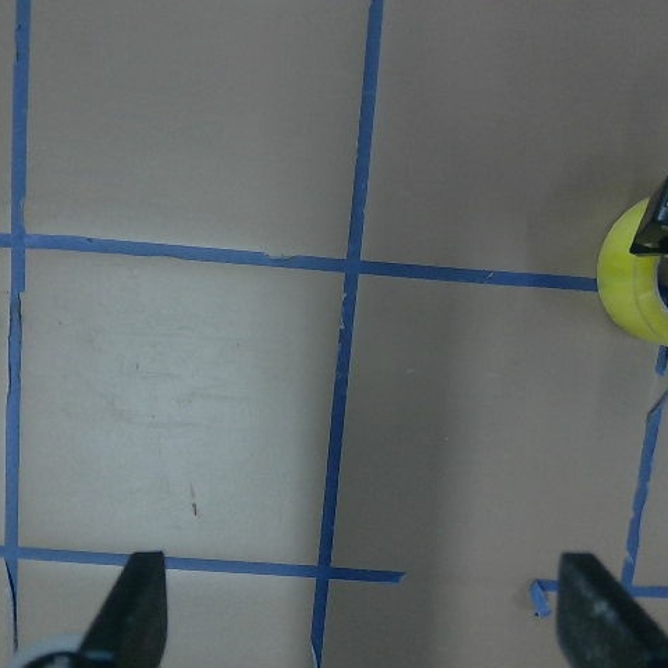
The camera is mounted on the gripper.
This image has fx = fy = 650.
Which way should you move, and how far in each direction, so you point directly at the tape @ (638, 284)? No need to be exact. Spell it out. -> Twenty centimetres to the right, six centimetres up
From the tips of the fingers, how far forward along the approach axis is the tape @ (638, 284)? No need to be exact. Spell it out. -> Twenty-eight centimetres
